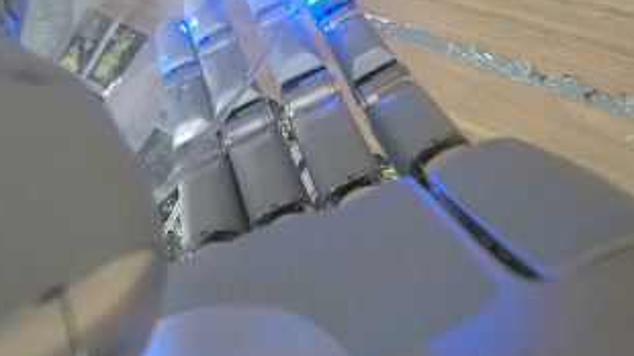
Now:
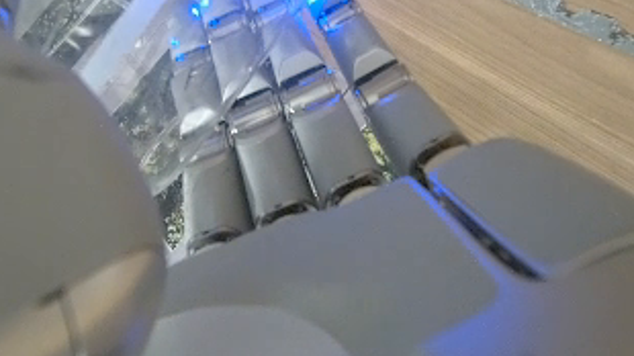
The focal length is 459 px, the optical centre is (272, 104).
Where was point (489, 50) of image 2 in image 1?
[471, 107]
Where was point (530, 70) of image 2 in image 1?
[513, 123]
